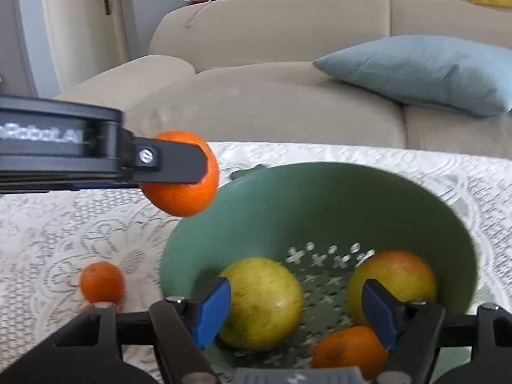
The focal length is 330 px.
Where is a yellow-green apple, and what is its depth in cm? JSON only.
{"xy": [263, 302], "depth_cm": 19.6}
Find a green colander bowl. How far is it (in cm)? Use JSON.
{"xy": [444, 227], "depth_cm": 21.5}
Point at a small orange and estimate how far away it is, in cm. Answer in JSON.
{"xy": [347, 346], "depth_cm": 17.5}
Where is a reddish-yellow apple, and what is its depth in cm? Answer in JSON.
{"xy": [396, 276], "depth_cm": 19.7}
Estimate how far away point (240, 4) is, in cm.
110.3
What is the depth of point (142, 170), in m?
0.116
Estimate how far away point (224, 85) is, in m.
0.801
